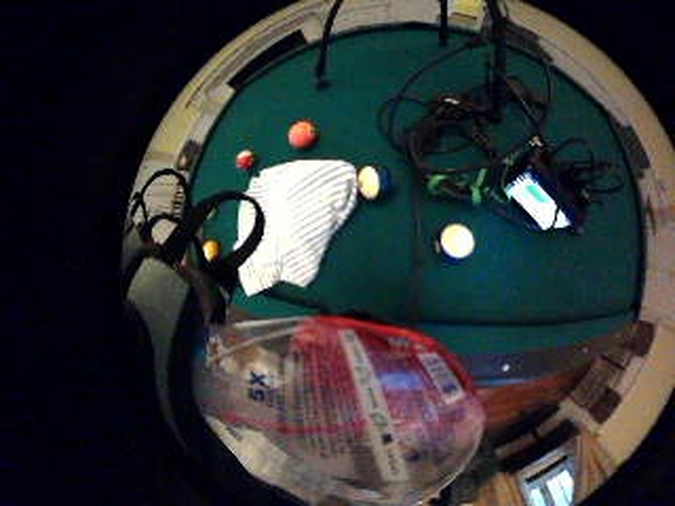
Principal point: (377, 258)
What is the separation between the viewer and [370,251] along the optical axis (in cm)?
27.4

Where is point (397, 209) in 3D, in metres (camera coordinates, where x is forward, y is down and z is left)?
(0.263, -0.082, -0.034)

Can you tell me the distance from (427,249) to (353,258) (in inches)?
5.01

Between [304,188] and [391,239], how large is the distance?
0.16 m

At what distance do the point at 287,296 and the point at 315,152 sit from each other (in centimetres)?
32.0

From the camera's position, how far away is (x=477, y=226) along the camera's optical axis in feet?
0.78

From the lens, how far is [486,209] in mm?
234

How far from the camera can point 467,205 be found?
0.789 feet

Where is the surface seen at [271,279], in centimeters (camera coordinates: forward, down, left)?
(29.3, 4.4, 22.3)

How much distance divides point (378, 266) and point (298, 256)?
0.485ft

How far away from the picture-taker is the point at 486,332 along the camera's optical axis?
20.8 cm

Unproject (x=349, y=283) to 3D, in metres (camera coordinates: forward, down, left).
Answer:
(0.283, 0.045, 0.051)

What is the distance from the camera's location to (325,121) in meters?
0.28

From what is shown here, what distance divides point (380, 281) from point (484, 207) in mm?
221

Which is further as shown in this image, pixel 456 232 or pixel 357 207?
pixel 357 207

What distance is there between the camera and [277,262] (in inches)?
11.18

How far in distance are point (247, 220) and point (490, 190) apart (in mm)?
508

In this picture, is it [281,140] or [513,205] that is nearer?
[513,205]

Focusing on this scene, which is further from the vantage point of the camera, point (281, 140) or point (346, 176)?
point (281, 140)

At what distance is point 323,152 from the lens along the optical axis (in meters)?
0.29

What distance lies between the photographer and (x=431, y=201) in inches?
9.92
